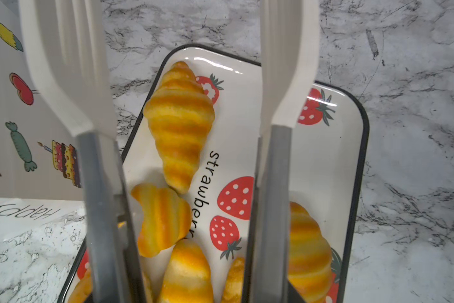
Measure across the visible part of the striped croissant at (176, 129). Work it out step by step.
Real span ≈ 7.4 cm
Opposite edges: (153, 137), (214, 116)
Span in the image = √((214 − 153)² + (137 − 116)²) = 65 px
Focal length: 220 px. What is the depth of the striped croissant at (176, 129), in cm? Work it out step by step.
Depth = focal length × real span / span in the image = 220 × 7.4 / 65 = 25.0 cm
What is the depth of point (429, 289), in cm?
22.6
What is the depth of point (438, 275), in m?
0.229
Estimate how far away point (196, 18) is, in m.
0.330
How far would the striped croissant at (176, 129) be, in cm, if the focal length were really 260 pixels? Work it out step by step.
Depth = focal length × real span / span in the image = 260 × 7.4 / 65 = 29.6 cm
